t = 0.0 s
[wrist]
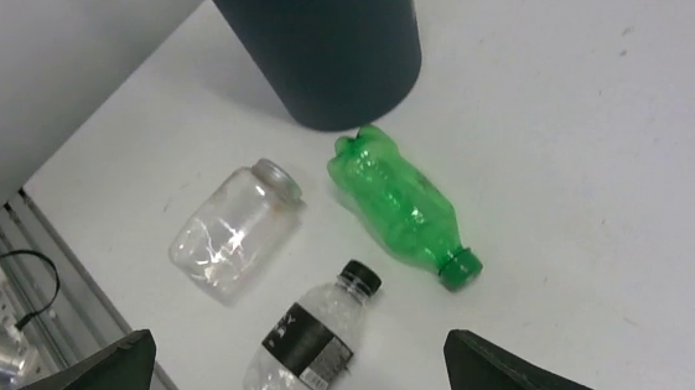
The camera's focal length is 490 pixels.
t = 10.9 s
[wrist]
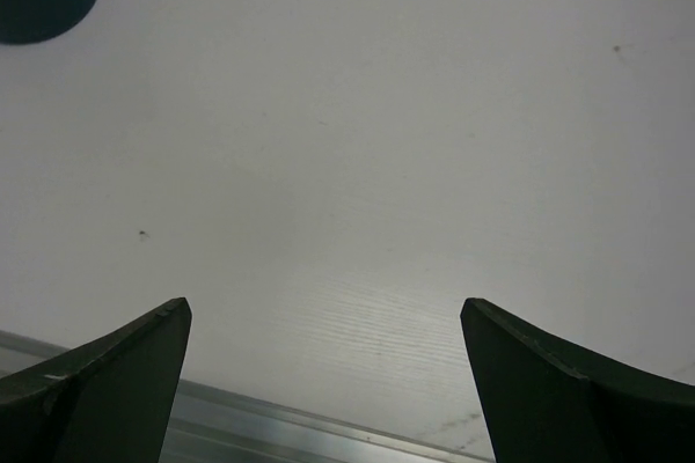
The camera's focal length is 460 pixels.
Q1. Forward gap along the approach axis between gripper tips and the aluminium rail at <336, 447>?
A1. 3.8cm

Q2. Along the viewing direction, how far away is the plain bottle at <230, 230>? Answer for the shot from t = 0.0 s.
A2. 46.2cm

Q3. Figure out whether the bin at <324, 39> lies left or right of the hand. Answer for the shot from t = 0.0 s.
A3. right

